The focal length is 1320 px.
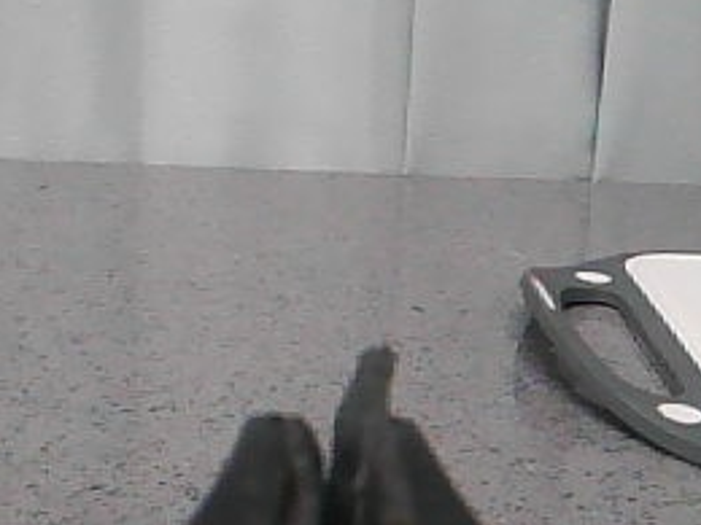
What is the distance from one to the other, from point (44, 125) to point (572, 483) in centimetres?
48.1

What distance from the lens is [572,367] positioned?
47.4 centimetres

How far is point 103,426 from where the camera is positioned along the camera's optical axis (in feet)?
1.412

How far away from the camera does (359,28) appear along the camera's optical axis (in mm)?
770

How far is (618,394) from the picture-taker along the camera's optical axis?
0.448 meters

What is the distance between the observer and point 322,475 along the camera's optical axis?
0.120 meters

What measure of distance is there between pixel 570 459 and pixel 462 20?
402 mm

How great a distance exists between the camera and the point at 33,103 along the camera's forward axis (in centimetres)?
78.4

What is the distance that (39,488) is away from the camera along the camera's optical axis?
38.8 centimetres

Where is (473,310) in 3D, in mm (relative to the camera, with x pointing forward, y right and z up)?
(557, 52, -20)

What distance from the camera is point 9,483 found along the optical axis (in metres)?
0.391

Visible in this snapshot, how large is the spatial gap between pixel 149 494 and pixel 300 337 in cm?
14.1

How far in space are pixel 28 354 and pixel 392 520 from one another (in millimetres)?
408

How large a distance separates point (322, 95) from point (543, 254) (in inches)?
7.96

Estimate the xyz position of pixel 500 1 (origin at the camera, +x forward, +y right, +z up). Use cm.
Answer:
(76.7, 8.7, 15.3)

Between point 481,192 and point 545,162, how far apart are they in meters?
0.062

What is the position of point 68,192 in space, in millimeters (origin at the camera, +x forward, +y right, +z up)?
(725, -155, 39)

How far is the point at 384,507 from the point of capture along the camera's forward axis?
10.3cm
